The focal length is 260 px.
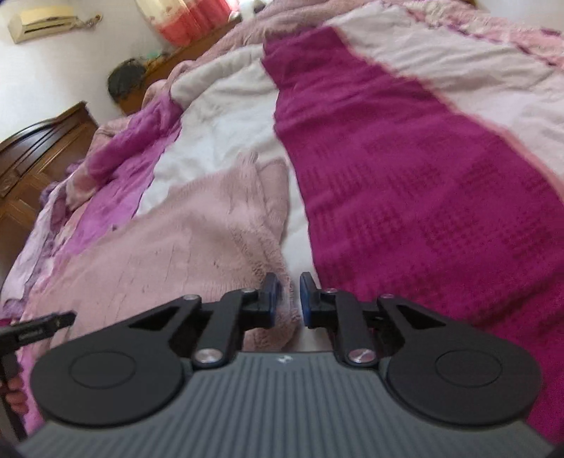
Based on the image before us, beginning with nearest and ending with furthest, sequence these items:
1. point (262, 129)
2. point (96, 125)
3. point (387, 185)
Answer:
point (387, 185) → point (262, 129) → point (96, 125)

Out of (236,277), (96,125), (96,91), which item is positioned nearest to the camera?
(236,277)

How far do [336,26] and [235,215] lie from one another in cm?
47.1

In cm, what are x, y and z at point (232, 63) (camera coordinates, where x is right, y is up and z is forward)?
(-13.5, 38.9, 57.8)

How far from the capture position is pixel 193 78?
1.979 feet

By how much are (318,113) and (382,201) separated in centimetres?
16.3

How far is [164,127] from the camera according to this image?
653 millimetres

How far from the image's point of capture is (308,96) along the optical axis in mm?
342

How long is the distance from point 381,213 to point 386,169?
46 millimetres

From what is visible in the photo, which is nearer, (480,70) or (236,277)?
(236,277)

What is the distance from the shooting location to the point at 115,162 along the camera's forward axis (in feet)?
2.160

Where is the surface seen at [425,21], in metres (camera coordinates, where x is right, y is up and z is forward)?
(0.326, 0.454, 0.415)

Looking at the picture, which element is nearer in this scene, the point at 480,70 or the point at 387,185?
the point at 387,185

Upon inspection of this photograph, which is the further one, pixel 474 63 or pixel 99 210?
pixel 99 210

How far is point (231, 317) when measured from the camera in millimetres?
74

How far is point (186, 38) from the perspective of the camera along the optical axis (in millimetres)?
1945

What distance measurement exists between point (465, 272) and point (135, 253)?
298 millimetres

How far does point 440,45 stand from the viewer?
0.932 feet

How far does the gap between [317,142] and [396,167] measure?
100 millimetres

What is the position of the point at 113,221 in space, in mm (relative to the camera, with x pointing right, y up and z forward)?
(-338, -9, 433)

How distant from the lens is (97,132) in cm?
88.7

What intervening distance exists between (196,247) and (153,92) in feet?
3.914

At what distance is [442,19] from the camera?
1.332 ft
